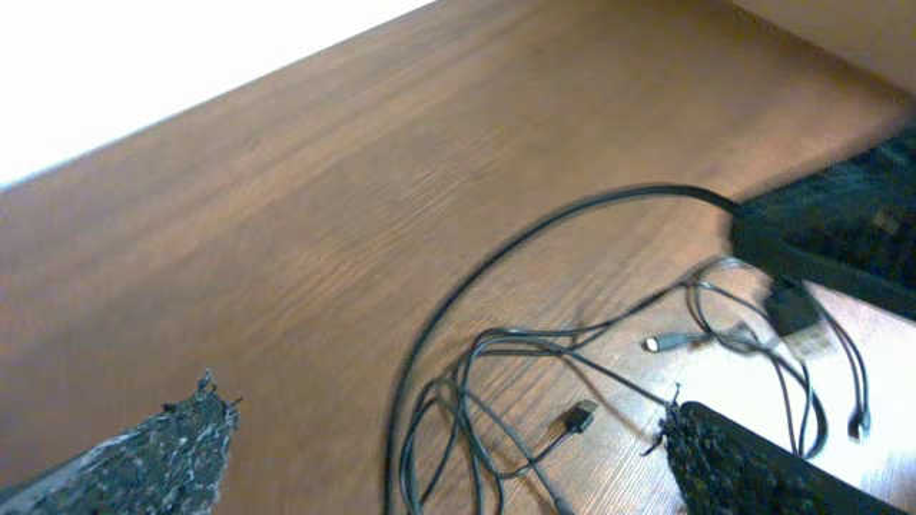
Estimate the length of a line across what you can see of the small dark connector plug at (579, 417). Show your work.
True size ≈ 3.0 cm
Endpoints: (567, 430), (595, 402)
Size in the image = √((595 - 567)² + (430 - 402)²) = 40 px
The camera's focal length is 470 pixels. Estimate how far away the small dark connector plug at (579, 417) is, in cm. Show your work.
Depth = focal length × true size / size in the image = 470 × 3.0 / 40 = 35.2 cm
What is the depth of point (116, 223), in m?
0.363
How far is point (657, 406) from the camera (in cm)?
34.9
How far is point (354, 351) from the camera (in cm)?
33.6
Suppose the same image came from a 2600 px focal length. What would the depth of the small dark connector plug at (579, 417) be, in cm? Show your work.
Depth = focal length × true size / size in the image = 2600 × 3.0 / 40 = 195.0 cm
